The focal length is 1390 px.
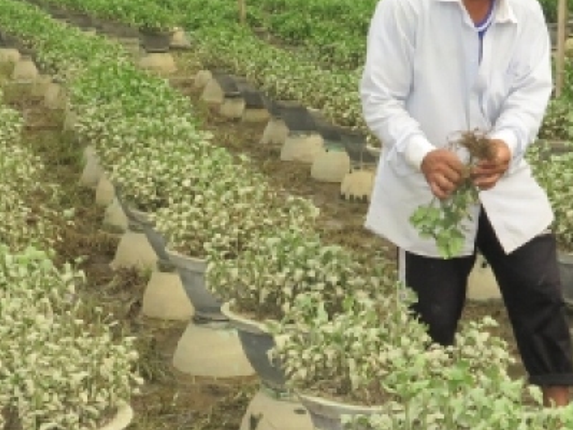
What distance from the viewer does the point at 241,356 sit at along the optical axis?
6340 millimetres

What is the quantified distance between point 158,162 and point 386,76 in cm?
237

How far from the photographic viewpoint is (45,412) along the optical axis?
4049 mm

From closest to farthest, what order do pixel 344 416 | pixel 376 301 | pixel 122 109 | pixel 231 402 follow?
1. pixel 344 416
2. pixel 376 301
3. pixel 231 402
4. pixel 122 109

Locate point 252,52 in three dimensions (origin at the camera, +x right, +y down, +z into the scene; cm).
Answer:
(-28, -141, 1224)

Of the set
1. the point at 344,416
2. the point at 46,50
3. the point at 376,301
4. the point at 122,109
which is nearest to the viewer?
the point at 344,416

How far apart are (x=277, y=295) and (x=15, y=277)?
0.94 m

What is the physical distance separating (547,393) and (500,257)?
55 cm

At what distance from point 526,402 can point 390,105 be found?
1303mm

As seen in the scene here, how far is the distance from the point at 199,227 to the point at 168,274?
1.33 metres

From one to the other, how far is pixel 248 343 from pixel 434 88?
129 centimetres

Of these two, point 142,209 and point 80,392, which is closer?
point 80,392

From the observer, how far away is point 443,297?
15.3ft

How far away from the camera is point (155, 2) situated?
1983 centimetres

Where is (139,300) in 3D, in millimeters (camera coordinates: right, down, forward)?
(-786, 462, 7553)

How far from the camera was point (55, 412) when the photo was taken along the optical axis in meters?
4.07

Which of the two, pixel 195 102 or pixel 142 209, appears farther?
pixel 195 102

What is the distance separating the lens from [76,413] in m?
4.09

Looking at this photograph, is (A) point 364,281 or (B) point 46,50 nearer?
(A) point 364,281

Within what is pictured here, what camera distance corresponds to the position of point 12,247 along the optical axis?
20.8 ft

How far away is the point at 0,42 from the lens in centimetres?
1969

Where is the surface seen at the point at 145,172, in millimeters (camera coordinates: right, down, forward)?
(-672, -199, 6762)

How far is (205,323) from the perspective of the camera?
21.0 ft
